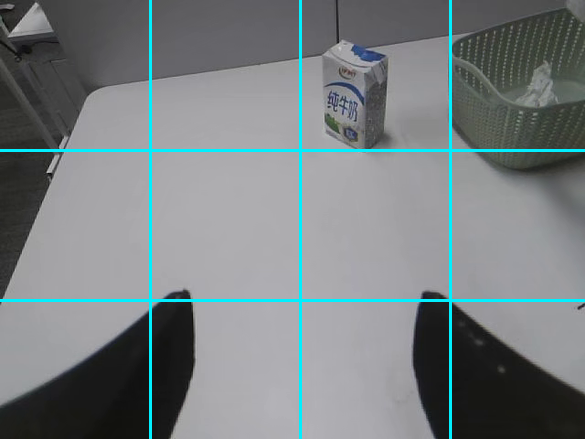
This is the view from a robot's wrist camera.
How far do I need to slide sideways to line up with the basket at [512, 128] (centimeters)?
Probably 19.5 cm to the right.
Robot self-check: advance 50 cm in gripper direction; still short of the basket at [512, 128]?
No
